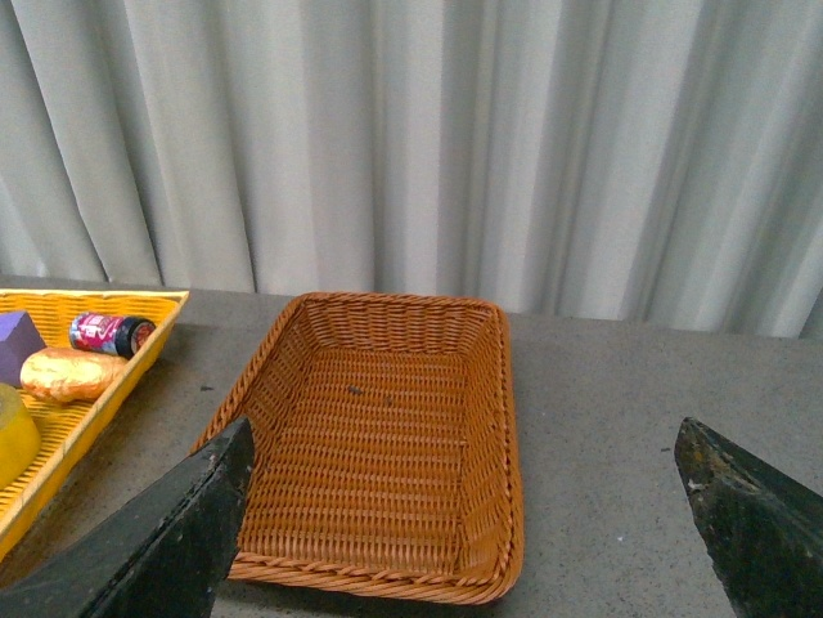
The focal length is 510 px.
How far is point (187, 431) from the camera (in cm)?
49.7
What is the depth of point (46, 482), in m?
0.386
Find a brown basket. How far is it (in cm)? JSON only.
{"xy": [495, 515], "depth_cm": 35.4}
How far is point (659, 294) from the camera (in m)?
0.706
